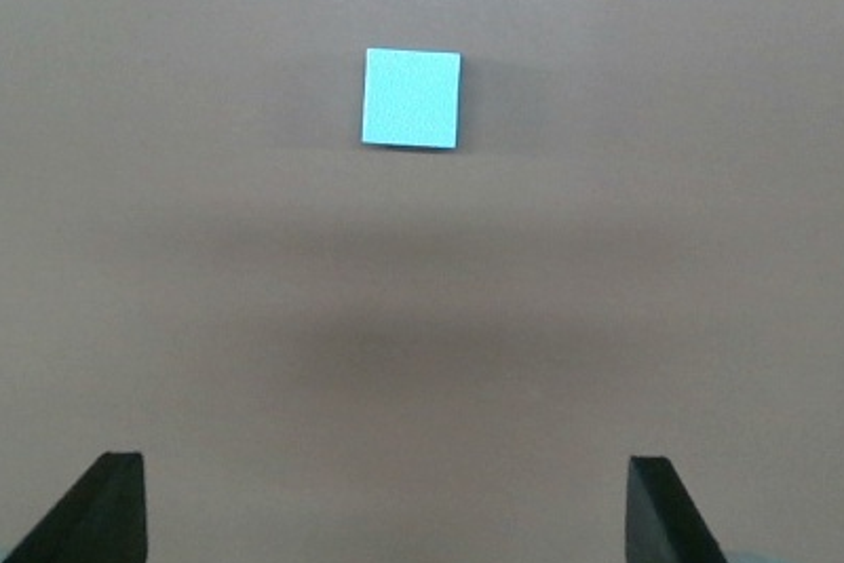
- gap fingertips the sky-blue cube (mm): 375
